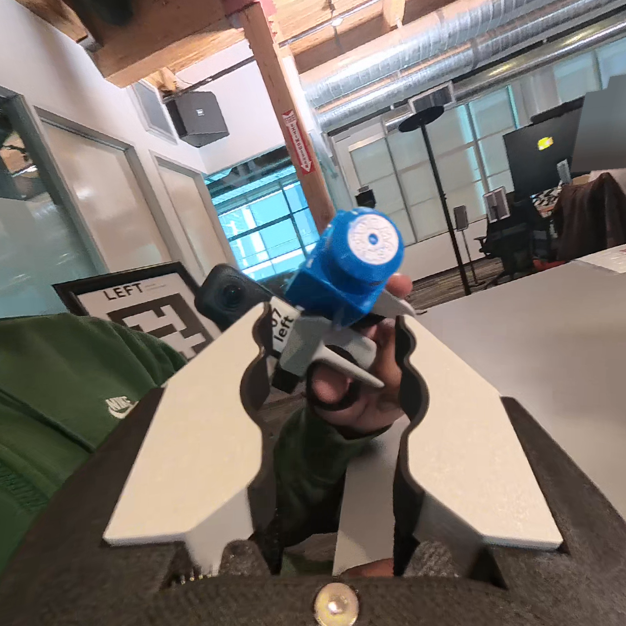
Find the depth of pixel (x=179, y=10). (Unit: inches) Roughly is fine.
~118 in
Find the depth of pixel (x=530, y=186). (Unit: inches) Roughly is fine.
~193 in
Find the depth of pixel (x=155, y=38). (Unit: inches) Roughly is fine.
~121 in
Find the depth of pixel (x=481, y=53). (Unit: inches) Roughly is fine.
~185 in
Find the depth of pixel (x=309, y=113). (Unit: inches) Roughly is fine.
~178 in
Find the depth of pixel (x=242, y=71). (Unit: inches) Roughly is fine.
~169 in
